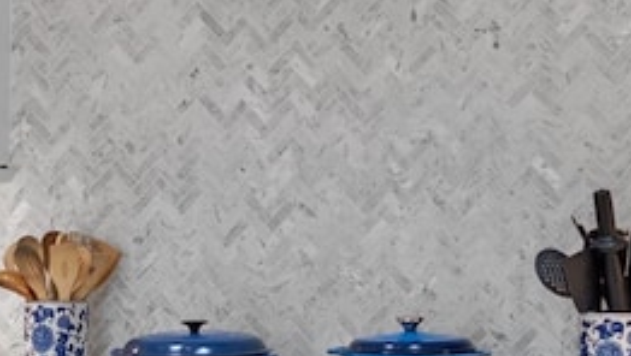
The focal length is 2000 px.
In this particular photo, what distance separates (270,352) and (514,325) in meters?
0.50

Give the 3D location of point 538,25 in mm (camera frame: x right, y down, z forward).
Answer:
(434, -298, 3904)

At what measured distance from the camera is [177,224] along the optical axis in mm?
4188

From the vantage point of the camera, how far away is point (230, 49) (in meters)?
4.15

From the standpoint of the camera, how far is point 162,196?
420 centimetres

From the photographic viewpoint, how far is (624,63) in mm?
3843

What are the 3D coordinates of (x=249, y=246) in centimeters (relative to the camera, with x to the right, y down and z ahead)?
(-14, 14, 412)

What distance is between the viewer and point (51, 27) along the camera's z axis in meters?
4.31

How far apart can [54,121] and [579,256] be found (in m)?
1.26

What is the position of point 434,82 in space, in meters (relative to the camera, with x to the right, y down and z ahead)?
(0.24, -0.19, 3.97)

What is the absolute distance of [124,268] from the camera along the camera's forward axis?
424 centimetres

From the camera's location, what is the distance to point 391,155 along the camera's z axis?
158 inches

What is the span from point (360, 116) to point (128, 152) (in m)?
0.53

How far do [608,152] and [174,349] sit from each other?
2.99 ft

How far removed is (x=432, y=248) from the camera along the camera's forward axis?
13.0 ft

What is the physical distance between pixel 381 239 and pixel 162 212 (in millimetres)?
498

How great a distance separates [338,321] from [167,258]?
410 millimetres

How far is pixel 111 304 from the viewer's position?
424 centimetres
